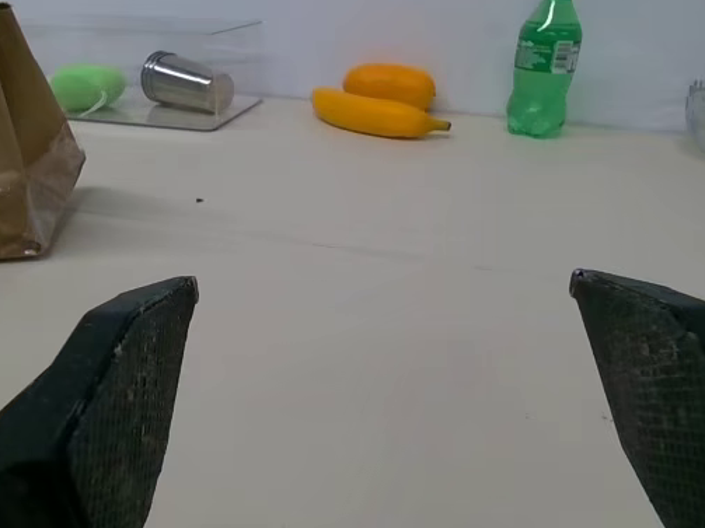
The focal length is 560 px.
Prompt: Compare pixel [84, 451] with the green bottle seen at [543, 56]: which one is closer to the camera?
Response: pixel [84, 451]

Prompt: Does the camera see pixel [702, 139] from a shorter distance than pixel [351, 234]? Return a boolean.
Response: false

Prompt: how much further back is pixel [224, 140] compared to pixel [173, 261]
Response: 21.8 cm

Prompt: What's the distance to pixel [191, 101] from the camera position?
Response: 60.0 cm

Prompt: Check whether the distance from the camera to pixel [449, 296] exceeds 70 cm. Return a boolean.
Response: false

